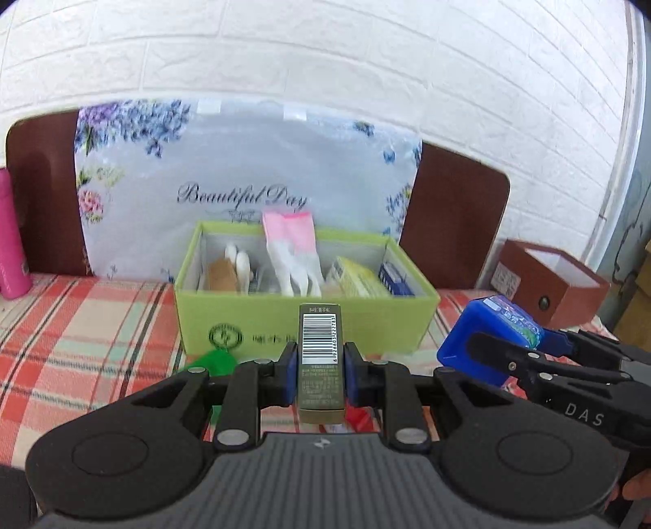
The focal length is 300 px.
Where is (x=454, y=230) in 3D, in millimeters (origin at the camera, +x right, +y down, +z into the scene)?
(227, -78, 478)

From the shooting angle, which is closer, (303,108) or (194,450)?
(194,450)

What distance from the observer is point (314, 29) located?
0.30 meters

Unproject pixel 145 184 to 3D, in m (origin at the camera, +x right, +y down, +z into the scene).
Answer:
(-0.228, -0.118, 0.332)

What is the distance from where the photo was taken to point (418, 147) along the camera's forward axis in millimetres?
392

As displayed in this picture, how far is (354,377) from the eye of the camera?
0.10m

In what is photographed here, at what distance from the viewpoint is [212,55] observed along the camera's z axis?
0.29m

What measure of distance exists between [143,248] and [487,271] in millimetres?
631

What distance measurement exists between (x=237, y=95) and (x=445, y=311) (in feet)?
1.44

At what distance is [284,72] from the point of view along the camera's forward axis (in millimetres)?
323

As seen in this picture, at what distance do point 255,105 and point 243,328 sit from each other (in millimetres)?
266

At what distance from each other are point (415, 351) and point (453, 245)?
0.23 metres

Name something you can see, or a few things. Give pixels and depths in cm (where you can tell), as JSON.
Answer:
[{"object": "red tape roll", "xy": [358, 414]}, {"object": "blue container", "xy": [468, 325], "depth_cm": 18.3}, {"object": "brown box", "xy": [553, 289], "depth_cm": 41.8}, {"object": "table", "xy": [81, 326], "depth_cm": 28.4}, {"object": "light-green open box", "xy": [390, 326], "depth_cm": 32.5}, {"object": "small green box", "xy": [215, 360], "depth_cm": 27.8}]

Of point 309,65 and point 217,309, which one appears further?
point 309,65

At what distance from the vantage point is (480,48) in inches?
13.24

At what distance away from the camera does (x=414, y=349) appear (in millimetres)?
364

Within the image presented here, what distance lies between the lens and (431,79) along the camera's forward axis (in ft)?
1.18

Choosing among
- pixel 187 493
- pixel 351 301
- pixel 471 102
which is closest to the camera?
pixel 187 493
